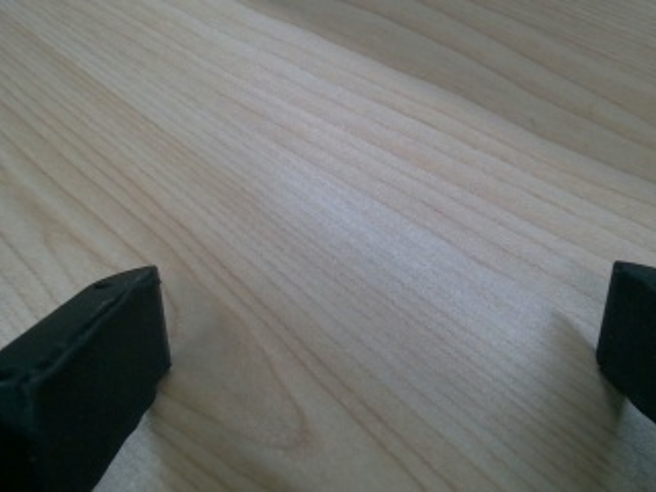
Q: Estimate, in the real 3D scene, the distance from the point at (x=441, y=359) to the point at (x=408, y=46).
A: 9.9 cm
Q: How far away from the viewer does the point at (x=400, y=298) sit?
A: 10.2 cm
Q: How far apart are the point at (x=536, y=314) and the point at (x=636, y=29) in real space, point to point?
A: 11.0 cm
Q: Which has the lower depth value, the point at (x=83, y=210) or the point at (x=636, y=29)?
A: The point at (x=83, y=210)
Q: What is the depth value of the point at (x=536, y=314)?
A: 9.9 cm
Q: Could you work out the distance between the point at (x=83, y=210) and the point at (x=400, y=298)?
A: 8.2 cm
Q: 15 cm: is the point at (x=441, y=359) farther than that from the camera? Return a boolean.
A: False
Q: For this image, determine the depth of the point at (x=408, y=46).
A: 14.0 cm
